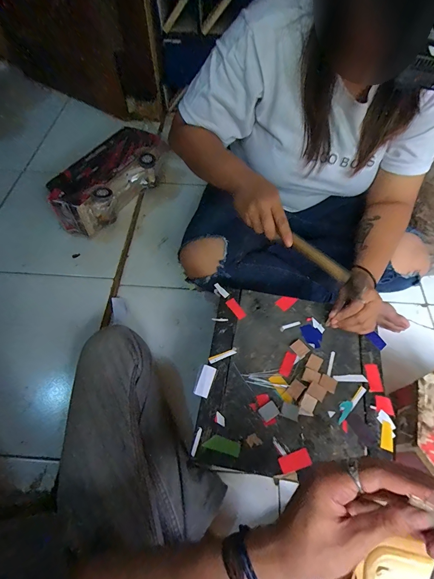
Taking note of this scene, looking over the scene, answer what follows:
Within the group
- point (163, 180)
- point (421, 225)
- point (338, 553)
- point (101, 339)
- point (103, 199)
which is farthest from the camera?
point (163, 180)

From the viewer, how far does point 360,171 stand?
21.89 inches

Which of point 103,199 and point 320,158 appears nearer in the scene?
point 320,158

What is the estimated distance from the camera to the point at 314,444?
1.347 ft

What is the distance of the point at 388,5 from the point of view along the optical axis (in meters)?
0.415

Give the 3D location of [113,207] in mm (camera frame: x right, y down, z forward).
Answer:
(-279, -220, 803)

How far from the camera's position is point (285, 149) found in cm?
54.0

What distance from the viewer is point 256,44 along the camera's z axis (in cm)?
44.7

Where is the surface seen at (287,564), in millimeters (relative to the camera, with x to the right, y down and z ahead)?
(60, 232, 252)

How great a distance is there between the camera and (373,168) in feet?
1.856

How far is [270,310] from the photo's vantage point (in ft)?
1.688

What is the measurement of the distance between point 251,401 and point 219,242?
0.309m

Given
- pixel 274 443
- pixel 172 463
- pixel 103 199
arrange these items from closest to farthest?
pixel 274 443 < pixel 172 463 < pixel 103 199

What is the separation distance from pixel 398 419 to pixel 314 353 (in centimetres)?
25.0

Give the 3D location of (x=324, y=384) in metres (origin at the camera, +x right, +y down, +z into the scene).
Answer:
(0.161, 0.142, 0.449)

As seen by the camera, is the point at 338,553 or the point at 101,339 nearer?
the point at 338,553

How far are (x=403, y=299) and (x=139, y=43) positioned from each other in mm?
989

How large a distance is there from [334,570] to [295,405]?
7.87 inches

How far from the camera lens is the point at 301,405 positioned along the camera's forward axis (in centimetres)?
43.3

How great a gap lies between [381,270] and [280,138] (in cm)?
30.4

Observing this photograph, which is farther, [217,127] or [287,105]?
[217,127]

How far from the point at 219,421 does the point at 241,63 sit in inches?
21.31

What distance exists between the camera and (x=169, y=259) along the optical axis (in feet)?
2.785
